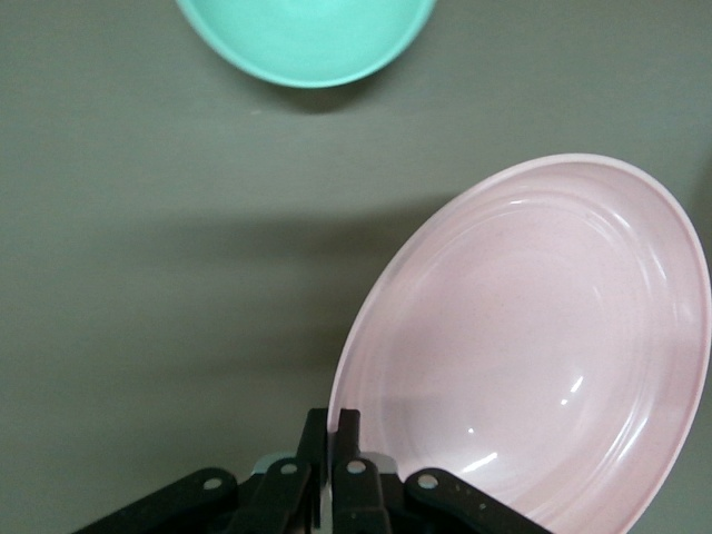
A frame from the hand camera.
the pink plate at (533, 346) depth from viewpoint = 17.2 cm.
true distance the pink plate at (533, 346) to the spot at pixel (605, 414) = 5.3 cm.
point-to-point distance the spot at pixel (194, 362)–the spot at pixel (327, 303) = 10.3 cm.
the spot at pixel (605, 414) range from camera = 18.8 cm.
